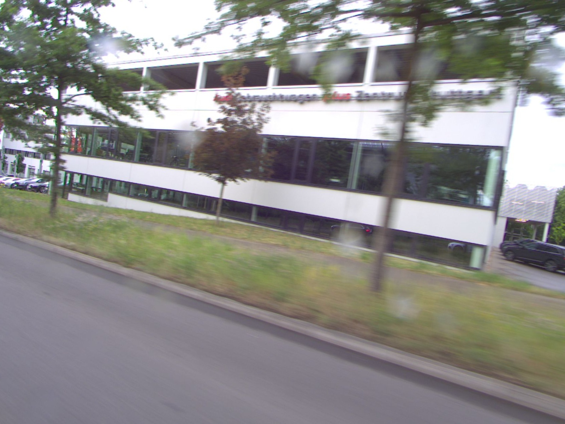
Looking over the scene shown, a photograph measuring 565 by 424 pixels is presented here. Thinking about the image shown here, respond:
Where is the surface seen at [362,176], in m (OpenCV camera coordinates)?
(6.88, -2.93, 29.86)

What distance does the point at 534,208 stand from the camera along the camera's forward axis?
48137mm

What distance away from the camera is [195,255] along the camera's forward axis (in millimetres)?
7120

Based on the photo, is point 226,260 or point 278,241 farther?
point 278,241

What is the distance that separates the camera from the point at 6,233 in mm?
9880

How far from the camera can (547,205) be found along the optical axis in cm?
4740

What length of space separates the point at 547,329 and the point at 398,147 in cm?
333

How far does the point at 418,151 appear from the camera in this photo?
5.76 meters

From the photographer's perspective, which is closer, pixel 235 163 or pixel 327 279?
pixel 327 279

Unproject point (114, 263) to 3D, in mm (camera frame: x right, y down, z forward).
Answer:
(-3592, 1050, 7498)

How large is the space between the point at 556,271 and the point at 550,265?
19.3 inches

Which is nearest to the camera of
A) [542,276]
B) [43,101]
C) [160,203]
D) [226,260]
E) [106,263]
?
[226,260]

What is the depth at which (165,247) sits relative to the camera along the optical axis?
28.6 ft

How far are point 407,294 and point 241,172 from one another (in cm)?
1225

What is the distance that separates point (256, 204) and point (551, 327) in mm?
16781

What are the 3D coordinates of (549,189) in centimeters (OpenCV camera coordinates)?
(3688, -297, 4742)

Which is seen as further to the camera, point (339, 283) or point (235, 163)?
point (235, 163)

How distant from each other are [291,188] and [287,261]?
1253cm

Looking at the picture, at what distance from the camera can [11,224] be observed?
34.4 ft

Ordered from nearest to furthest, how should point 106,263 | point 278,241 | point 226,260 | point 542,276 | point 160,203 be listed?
point 226,260 < point 106,263 < point 278,241 < point 542,276 < point 160,203

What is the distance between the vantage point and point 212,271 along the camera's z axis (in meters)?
6.60

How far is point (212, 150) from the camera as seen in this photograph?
1699cm

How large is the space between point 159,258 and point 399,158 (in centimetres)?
509
